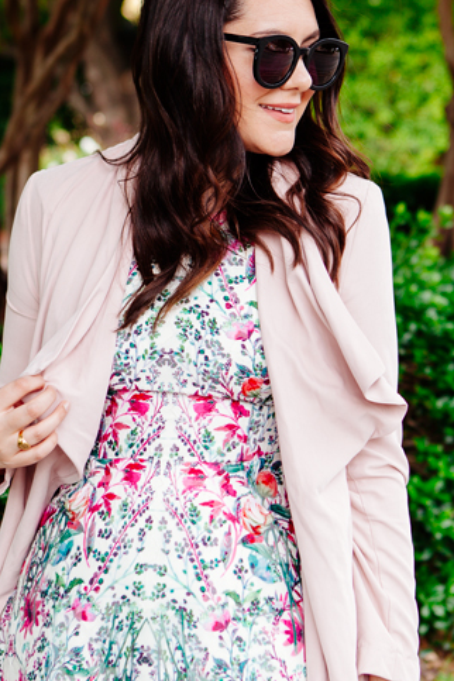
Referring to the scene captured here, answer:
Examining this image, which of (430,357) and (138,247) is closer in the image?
(138,247)

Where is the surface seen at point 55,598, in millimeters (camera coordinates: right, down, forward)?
(-271, 408, 1854)

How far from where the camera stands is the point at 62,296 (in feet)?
6.37

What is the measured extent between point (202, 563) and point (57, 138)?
705 inches

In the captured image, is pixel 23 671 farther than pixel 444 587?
No

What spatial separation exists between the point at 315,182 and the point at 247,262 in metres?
0.19

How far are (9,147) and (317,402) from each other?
6.18 m

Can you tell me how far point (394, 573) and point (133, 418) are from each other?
1.57ft

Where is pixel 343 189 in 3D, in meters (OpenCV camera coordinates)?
(0.19, -0.25, 1.96)

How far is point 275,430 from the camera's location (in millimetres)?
1914

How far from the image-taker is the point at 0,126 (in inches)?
716

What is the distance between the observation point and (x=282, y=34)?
6.25 feet

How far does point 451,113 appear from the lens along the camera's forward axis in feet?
28.8

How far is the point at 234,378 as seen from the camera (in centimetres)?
187

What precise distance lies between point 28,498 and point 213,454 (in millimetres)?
349

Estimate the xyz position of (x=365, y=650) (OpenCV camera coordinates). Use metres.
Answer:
(0.21, 0.48, 1.80)

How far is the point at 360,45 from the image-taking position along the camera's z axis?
1534 cm

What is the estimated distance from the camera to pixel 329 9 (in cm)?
204

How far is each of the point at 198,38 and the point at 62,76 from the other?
6915 millimetres

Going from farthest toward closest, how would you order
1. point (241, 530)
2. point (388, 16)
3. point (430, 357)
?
point (388, 16) > point (430, 357) > point (241, 530)

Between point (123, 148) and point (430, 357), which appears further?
point (430, 357)

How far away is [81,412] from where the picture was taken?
1842 millimetres

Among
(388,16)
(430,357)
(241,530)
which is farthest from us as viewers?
(388,16)
